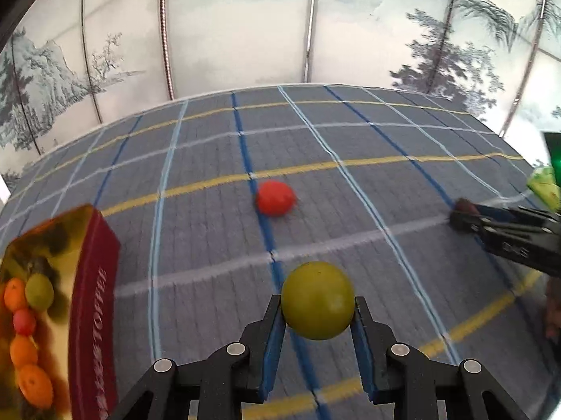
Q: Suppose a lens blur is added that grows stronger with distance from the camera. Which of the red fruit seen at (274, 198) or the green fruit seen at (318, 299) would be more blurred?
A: the red fruit
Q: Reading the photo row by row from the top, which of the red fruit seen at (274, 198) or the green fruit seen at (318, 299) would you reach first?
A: the red fruit
